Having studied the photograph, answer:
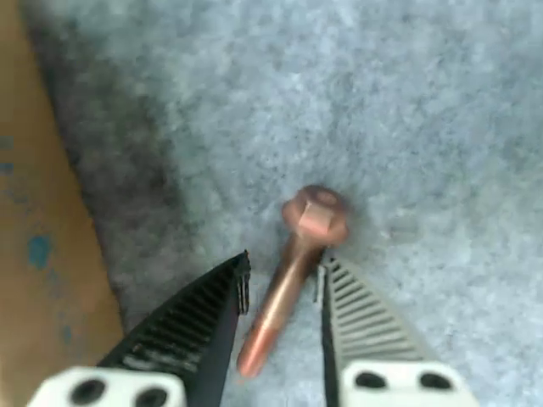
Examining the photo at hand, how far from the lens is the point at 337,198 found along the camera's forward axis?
0.110m

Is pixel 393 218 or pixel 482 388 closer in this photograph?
pixel 393 218

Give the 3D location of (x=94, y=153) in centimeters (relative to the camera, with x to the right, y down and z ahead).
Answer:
(-5.0, -1.4, 11.0)

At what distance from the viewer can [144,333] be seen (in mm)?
92

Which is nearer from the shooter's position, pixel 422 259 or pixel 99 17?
pixel 99 17

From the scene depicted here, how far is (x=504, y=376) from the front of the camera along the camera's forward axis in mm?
148

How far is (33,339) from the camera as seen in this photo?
86mm

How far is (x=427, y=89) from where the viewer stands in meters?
0.104

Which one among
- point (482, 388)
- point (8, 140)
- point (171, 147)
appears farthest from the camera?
point (482, 388)

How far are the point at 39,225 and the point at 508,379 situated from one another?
0.171 metres

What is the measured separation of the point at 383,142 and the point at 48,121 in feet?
0.301

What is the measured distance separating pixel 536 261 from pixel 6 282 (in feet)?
0.495

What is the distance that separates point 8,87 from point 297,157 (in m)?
0.073

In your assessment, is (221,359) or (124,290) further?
(124,290)

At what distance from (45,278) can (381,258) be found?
0.316ft

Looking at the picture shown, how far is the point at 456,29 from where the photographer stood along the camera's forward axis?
0.098 m

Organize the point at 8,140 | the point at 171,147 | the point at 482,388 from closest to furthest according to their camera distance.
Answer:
1. the point at 8,140
2. the point at 171,147
3. the point at 482,388

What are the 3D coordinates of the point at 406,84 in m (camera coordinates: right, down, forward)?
(0.037, -0.032, 0.104)

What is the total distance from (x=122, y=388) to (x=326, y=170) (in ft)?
0.246

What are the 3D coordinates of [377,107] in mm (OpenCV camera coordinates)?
(29, -27, 106)

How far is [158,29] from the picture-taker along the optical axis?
0.319 ft

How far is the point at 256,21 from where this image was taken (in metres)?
0.097

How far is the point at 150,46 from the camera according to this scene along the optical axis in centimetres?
9.9
